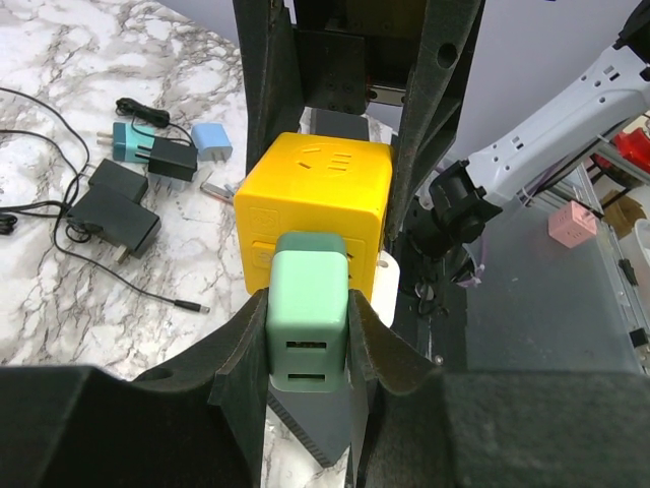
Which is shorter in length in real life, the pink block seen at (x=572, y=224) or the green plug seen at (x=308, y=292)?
green plug
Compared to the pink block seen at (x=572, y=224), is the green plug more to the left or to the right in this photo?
left
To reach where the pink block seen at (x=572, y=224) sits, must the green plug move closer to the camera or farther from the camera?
farther
